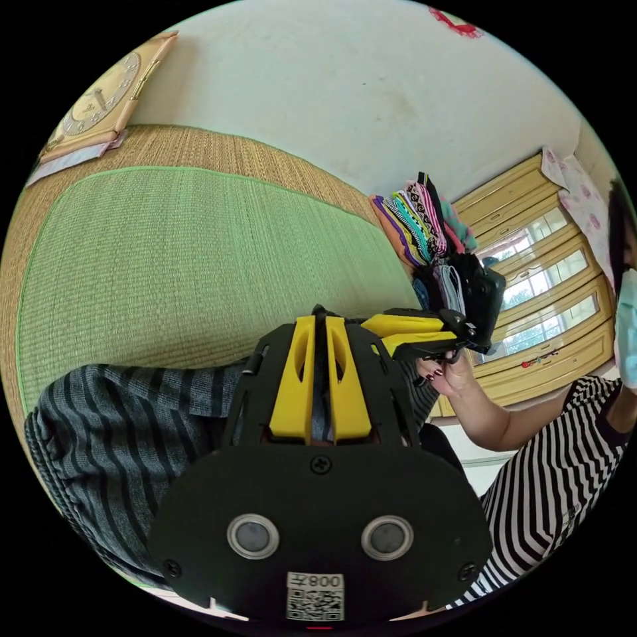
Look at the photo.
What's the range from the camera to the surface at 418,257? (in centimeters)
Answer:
82 cm
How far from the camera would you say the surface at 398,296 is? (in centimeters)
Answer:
65 cm
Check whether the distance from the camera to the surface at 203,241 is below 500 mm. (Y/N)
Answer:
Y
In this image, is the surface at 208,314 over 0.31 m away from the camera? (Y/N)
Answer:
N
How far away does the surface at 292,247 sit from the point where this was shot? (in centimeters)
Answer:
37 cm
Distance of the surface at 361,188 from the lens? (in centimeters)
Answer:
85 cm
